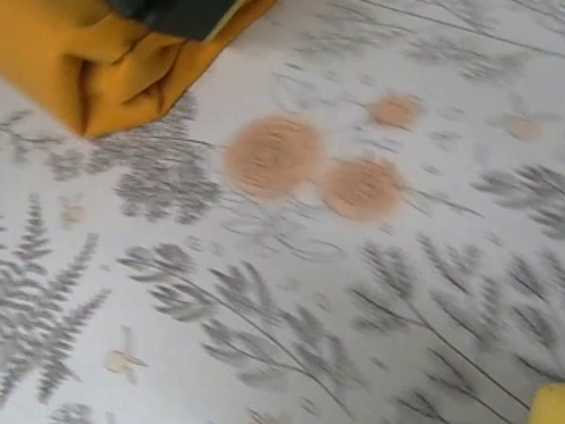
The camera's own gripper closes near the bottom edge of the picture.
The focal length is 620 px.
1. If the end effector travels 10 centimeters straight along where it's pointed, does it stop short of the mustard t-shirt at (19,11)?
Yes
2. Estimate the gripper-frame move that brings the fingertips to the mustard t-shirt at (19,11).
3.4 inches left, 0.9 inches up, 8.6 inches forward
